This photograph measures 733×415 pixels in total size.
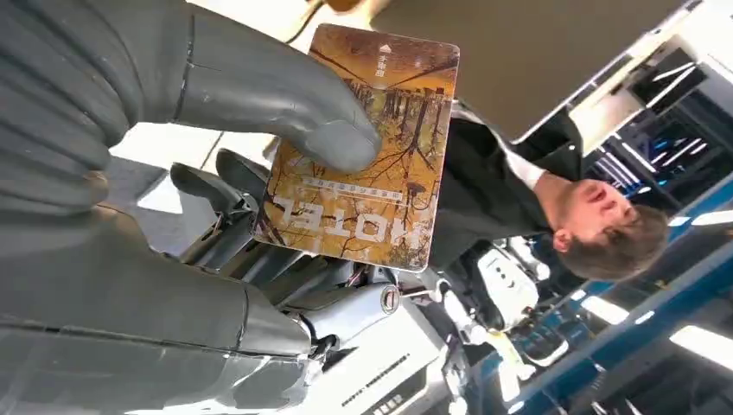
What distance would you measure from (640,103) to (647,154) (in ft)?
10.619

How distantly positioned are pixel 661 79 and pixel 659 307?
2.050m

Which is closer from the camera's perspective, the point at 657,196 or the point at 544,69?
the point at 544,69

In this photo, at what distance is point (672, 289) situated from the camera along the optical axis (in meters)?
3.361

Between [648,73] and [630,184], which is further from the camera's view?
[630,184]

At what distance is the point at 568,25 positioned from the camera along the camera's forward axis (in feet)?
1.052

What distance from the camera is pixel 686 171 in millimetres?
4986

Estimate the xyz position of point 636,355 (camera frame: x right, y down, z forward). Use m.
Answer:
(2.396, 1.291, 3.287)

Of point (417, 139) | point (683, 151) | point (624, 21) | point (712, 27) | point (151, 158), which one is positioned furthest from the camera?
point (683, 151)

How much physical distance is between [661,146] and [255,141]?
6327 millimetres

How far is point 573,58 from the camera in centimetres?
30.7

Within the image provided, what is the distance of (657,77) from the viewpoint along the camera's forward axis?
8.365ft

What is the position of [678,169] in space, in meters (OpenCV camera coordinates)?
(4.241, -0.565, 5.029)

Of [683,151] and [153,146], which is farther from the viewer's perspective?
[683,151]

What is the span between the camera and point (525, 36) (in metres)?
0.337

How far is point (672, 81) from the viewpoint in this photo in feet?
8.421

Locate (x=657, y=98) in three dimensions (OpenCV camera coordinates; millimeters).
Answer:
(2046, -793, 2606)

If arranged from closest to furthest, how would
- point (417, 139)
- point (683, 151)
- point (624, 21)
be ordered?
point (417, 139), point (624, 21), point (683, 151)

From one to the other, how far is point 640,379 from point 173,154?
12.923 feet

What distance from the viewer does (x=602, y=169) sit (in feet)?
17.737

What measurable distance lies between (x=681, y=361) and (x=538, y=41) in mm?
3782

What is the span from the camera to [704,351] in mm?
2553

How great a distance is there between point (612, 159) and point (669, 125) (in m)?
0.812
